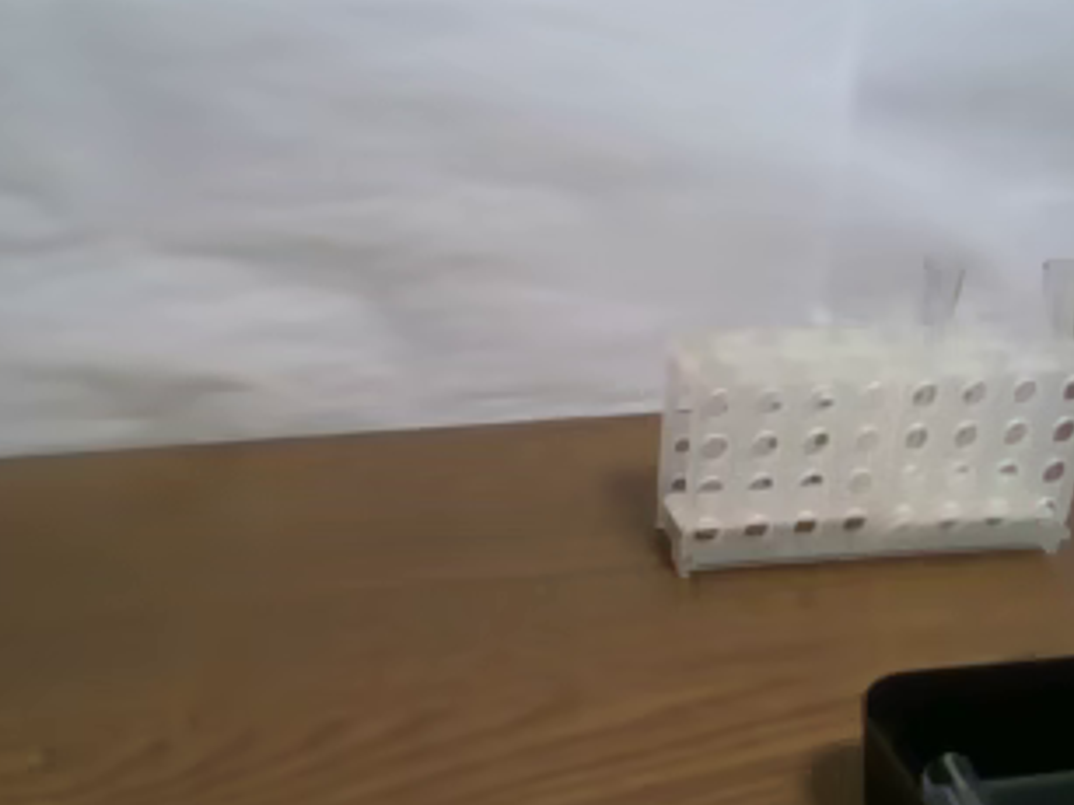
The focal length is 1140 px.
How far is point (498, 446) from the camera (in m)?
0.614
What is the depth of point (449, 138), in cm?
56.4
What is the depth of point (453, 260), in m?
0.595
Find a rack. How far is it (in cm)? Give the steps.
Position in the image: (872, 456)
Opposite edges: (869, 329), (886, 555)
Span in pixels = √((886 - 869)² + (555 - 329)²) = 227 px
True span ≈ 10.0 cm
Depth = focal length · true span / span in pixels = 1140 · 10.0 / 227 = 50.2 cm
